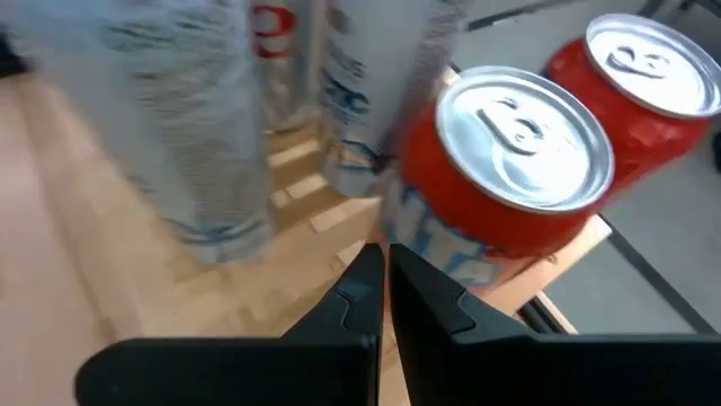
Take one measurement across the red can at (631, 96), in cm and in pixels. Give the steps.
Real size ≈ 5.9 cm
Opposite edges: (587, 28), (672, 159)
Size in pixels = √((672 - 587)² + (159 - 28)²) = 156 px
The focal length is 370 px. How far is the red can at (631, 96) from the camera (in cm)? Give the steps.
Depth = focal length × real size / size in pixels = 370 × 5.9 / 156 = 14.0 cm
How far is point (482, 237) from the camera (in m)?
0.105
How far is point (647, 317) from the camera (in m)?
1.281
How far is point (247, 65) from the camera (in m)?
0.108
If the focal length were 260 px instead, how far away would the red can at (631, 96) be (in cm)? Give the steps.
Depth = focal length × real size / size in pixels = 260 × 5.9 / 156 = 9.8 cm
